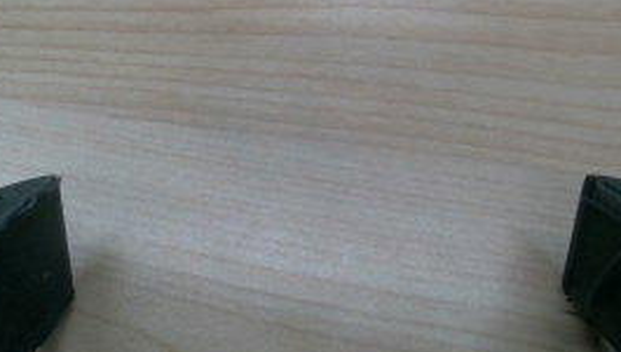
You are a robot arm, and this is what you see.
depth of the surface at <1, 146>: 5.2 inches
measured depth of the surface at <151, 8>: 5.9 inches
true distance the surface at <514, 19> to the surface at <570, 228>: 2.5 inches
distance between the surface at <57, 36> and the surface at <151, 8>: 1.2 inches
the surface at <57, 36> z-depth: 5.8 inches
